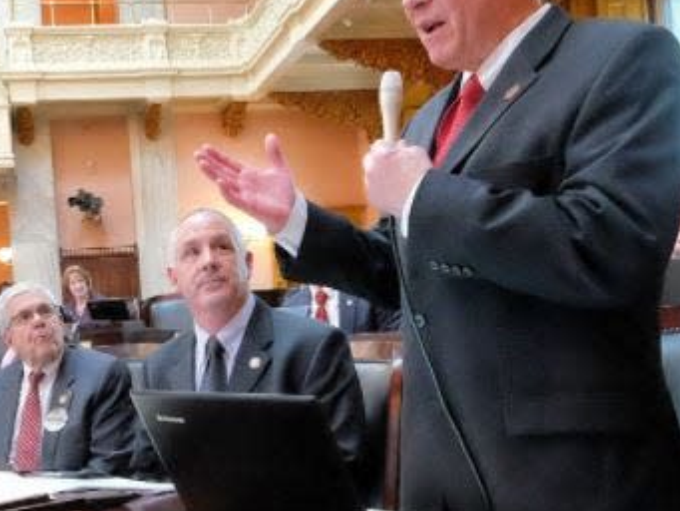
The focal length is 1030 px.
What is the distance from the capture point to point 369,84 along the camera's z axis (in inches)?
529

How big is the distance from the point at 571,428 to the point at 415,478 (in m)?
0.25

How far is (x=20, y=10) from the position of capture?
1306 cm

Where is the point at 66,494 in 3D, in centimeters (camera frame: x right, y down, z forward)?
(-39, 34, 145)

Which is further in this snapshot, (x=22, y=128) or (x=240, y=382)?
(x=22, y=128)

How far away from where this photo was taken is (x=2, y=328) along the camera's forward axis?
3.02m

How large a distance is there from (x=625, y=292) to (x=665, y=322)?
56 centimetres

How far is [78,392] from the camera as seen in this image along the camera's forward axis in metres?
2.73

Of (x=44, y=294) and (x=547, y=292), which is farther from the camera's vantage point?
(x=44, y=294)

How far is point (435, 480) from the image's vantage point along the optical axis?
137 cm

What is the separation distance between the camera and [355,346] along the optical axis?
248 cm

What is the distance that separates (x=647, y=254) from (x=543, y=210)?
13 centimetres

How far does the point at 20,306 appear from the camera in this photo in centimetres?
296

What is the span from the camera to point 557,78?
1.27 meters

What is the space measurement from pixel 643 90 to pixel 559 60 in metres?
0.12

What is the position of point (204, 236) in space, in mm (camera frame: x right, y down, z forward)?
(-315, -44, 2368)

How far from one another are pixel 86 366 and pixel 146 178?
11.1 metres

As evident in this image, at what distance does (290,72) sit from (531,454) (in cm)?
1200

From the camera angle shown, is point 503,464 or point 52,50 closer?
point 503,464

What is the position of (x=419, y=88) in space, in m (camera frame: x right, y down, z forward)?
(0.89, -1.90, 11.82)

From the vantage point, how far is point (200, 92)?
13.0 meters

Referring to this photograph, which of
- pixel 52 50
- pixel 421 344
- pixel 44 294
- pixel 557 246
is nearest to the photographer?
pixel 557 246

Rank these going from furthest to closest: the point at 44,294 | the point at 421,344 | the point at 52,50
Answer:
the point at 52,50 > the point at 44,294 > the point at 421,344
